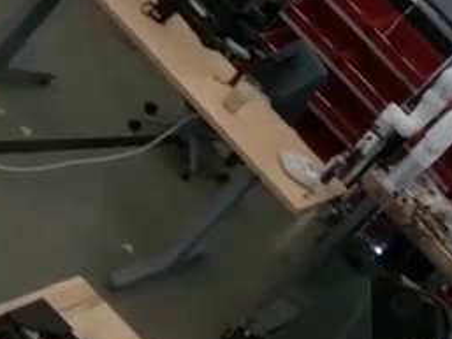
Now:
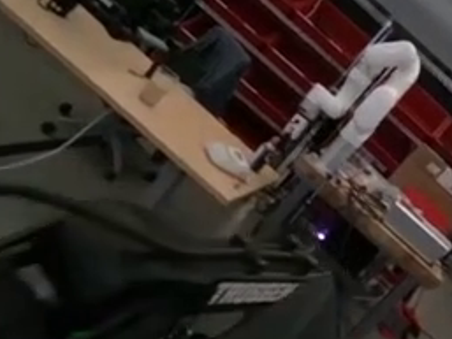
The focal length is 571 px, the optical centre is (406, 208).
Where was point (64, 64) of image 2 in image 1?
[159, 68]
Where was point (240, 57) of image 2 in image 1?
[317, 70]
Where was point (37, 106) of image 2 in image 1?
[127, 104]
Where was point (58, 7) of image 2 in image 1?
[158, 15]
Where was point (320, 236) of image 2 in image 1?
[378, 250]
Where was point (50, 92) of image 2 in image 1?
[139, 91]
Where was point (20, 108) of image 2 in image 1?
[112, 104]
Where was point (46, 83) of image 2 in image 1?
[137, 83]
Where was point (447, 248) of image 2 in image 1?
out of view
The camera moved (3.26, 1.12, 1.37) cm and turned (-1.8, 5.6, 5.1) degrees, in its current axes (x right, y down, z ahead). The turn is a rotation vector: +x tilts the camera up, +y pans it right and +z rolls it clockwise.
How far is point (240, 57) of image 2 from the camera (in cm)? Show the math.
In image 1: (317, 70)
Lens distortion: small
Corrected for the turn = (317, 70) rotated by (1.8, -5.6, -5.1) degrees = (245, 59)
Shift in x = 245 - 240 = 5 px, too small to triangulate
Estimated depth: about 335.6 cm
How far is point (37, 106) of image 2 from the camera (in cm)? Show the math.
In image 1: (127, 104)
Lens distortion: small
Corrected for the turn = (127, 104) rotated by (1.8, -5.6, -5.1) degrees = (43, 108)
Shift in x = 43 - 37 = 6 px, too small to triangulate
Estimated depth: about 303.8 cm
